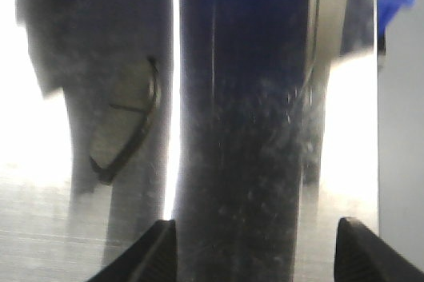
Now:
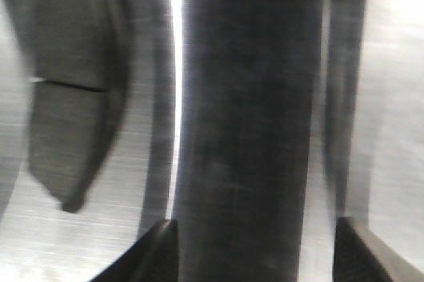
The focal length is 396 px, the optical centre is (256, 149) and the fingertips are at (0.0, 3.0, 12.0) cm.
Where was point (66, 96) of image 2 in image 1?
[123, 113]
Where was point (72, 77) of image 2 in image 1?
[129, 104]
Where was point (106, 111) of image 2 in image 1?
[142, 122]
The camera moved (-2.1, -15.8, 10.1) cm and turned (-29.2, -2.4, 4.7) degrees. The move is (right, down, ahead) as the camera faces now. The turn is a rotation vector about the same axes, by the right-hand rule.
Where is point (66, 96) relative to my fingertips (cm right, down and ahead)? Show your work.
In image 1: (123, 113)
Lens distortion: small
With the camera's turn undone = (123, 113) rotated by (29.2, 2.4, -4.7) degrees = (105, -105)
Disparity in y = -105 - 96 = -201 px
Pixels from centre = -105 - 149 = -254 px
Depth = (focal length * move down - pixels from centre * move ahead) / disparity = (396 * (-15.8) - (-254) * 10.1) / (-201) = (-6256.8 - (-2565.4)) / (-201) = -3691.4 / (-201) = 18.4 cm
Right of the camera = (x - centre x) * depth / focal length = (66 - 256) * 18.4 / 396 = -8.8 cm
Down from the camera = (y - centre y) * depth / focal length = (96 - 149) * 18.4 / 396 = -2.5 cm
Offset = (right, down, depth) - fingertips = (-8.8, -2.5, 18.4) - (0.0, 3.0, 12.0) = (-8.8, -5.5, 6.4) cm
Would closing now pinch that exact spot? no
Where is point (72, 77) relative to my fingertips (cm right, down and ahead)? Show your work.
In image 1: (129, 104)
Lens distortion: small
With the camera's turn undone = (129, 104) rotated by (29.2, 2.4, -4.7) degrees = (109, -119)
Disparity in y = -119 - 77 = -196 px
Pixels from centre = -119 - 149 = -268 px
Depth = (focal length * move down - pixels from centre * move ahead) / disparity = (396 * (-15.8) - (-268) * 10.1) / (-196) = (-6256.8 - (-2706.8)) / (-196) = -3550 / (-196) = 18.1 cm
Right of the camera = (x - centre x) * depth / focal length = (72 - 256) * 18.1 / 396 = -8.4 cm
Down from the camera = (y - centre y) * depth / focal length = (77 - 149) * 18.1 / 396 = -3.3 cm
Offset = (right, down, depth) - fingertips = (-8.4, -3.3, 18.1) - (0.0, 3.0, 12.0) = (-8.4, -6.3, 6.1) cm
Would closing now pinch that exact spot? no
